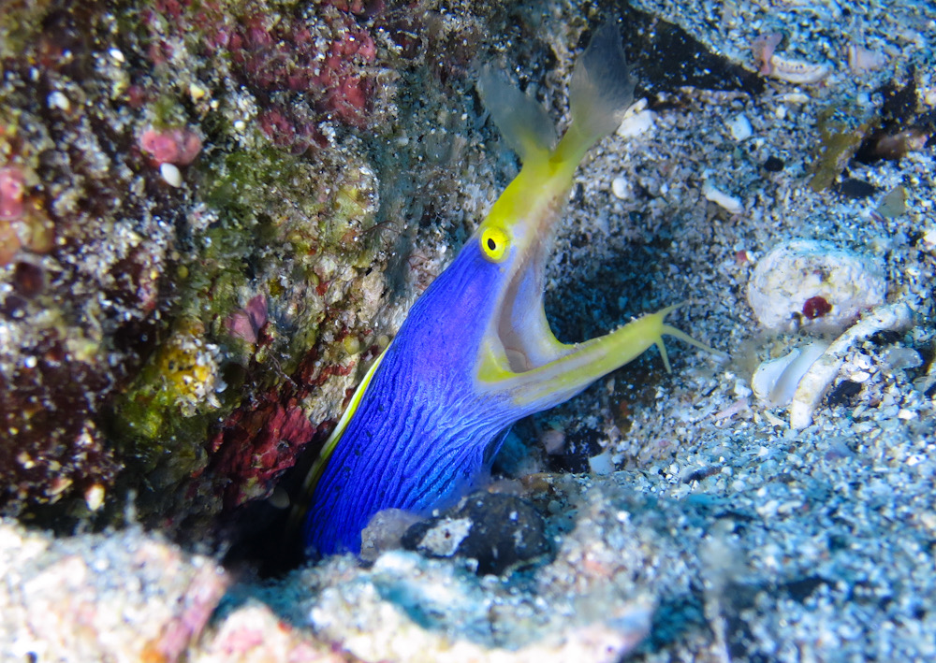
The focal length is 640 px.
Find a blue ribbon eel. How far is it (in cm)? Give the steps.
Location: (479, 330)
Endpoints: (356, 551), (618, 35)
Size in pixels = √((618 − 356)² + (551 − 35)²) = 579 px
Physical size ≈ 9.9 cm
Distance = focal length × physical size ÷ size in pixels = 640 × 9.9 ÷ 579 = 10.9 cm
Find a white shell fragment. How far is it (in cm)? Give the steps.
Location: (813, 281)
Endpoints: (748, 288), (884, 281)
Size in pixels = √((884 − 748)² + (288 − 281)²) = 136 px
Physical size ≈ 2.7 cm
Distance = focal length × physical size ÷ size in pixels = 640 × 2.7 ÷ 136 = 12.7 cm
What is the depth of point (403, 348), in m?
0.12
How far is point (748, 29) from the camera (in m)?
0.16
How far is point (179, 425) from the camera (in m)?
0.09
